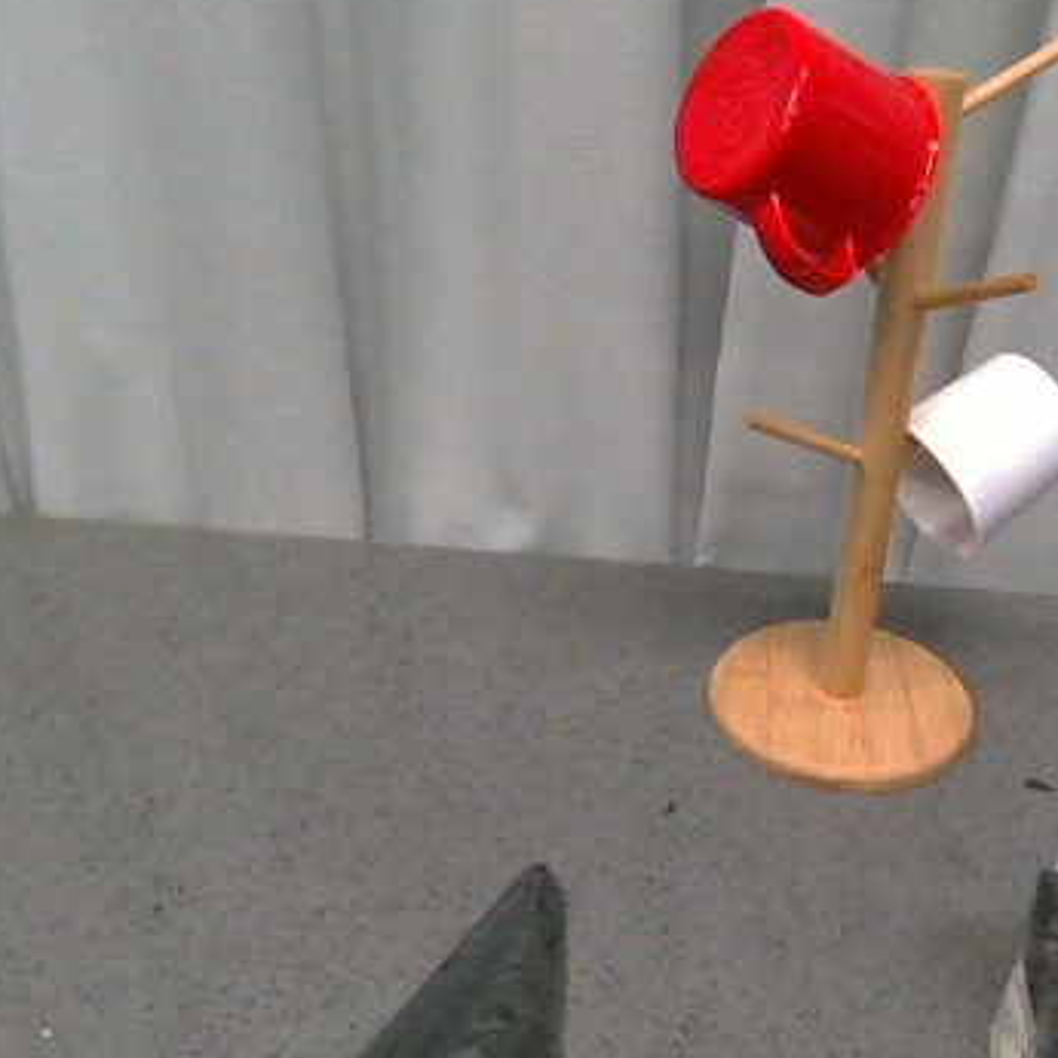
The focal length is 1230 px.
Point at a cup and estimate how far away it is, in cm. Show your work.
Pixel: (808, 142)
Opposite edges: (711, 46), (903, 231)
Size in the image = sqrt((903 - 711)**2 + (231 - 46)**2) = 267 px
True size ~ 9.3 cm
Depth = focal length * true size / size in the image = 1230 * 9.3 / 267 = 42.8 cm
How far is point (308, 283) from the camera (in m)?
0.651
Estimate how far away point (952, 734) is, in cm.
58.2
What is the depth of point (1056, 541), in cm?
70.9
